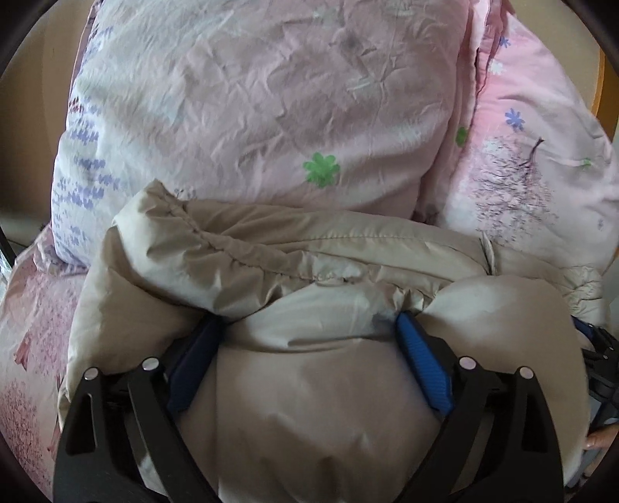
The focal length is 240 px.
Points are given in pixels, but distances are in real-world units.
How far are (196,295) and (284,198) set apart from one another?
3.25 inches

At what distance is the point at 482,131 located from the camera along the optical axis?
17.4 cm

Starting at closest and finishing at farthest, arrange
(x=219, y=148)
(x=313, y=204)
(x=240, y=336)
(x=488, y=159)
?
(x=240, y=336), (x=219, y=148), (x=313, y=204), (x=488, y=159)

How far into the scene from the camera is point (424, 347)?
0.082 meters

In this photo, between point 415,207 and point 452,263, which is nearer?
point 452,263

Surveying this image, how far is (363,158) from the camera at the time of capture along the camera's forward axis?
15.3cm

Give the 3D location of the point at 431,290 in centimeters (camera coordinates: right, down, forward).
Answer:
(7.0, 2.1, 12.2)

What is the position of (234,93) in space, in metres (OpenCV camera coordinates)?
(-0.046, -0.100, 0.118)

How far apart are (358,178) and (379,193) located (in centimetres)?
2.3

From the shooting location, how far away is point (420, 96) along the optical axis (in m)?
0.143

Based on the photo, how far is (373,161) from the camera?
156mm

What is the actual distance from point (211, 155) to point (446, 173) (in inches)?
8.62

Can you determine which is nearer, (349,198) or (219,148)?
(219,148)

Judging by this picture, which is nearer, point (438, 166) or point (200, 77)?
point (200, 77)

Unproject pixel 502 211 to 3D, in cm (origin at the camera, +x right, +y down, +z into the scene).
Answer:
(20.4, -4.4, 18.4)

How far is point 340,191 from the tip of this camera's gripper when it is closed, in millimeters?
84

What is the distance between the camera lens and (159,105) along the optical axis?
0.369 feet

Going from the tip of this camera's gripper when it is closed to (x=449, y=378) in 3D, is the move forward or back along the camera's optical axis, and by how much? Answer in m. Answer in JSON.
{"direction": "back", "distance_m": 0.068}

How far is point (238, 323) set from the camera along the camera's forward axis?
112 millimetres

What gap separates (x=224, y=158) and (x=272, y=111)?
0.042 metres

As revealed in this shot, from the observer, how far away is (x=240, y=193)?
143mm

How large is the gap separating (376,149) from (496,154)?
0.146 meters

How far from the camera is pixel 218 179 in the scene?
138mm

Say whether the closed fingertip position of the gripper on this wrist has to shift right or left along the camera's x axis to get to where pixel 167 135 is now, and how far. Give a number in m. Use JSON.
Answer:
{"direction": "left", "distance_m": 0.092}

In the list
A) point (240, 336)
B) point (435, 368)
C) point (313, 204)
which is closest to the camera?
point (435, 368)

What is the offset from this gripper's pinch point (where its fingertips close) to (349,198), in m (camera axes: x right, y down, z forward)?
(0.029, -0.073, 0.030)

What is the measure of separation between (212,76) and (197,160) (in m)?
0.058
